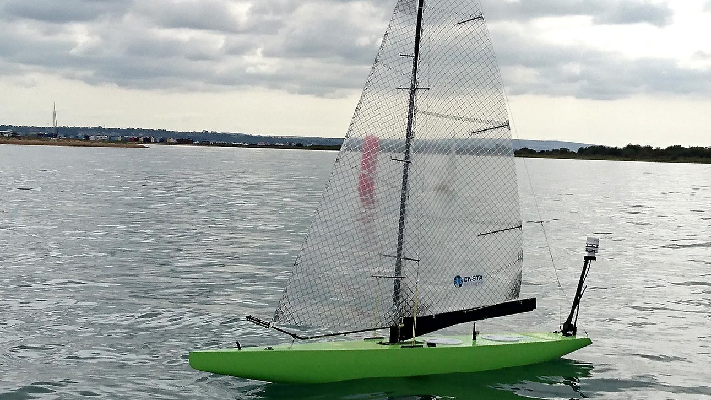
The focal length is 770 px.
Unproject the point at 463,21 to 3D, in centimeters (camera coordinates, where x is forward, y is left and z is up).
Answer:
(1468, -211, 346)

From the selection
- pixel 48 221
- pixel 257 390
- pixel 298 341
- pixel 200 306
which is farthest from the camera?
pixel 48 221

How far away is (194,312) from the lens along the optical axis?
20528mm

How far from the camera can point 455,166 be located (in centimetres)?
1495

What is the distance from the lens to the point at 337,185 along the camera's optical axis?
14.7 meters

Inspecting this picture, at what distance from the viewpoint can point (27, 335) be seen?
17764 millimetres

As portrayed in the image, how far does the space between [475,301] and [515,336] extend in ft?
4.37

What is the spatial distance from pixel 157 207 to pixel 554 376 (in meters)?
38.6

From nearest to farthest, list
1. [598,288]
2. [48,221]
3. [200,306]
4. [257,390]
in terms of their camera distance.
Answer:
[257,390]
[200,306]
[598,288]
[48,221]

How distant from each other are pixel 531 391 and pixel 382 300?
11.0ft

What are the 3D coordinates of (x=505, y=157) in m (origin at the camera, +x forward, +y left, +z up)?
(14.95, -2.96, 0.83)

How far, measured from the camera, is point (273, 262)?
29.2 meters

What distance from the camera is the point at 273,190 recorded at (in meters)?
72.3

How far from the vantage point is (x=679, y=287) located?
87.0 ft

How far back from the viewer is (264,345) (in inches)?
652

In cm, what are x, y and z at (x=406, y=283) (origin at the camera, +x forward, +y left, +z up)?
(1488, -100, -161)

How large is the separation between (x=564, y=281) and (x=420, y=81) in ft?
48.7

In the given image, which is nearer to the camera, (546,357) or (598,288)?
(546,357)

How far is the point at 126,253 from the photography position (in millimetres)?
30437

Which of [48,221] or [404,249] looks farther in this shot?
[48,221]

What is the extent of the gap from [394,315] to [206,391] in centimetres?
372

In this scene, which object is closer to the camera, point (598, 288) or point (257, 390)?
point (257, 390)

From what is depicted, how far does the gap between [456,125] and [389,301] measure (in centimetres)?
364
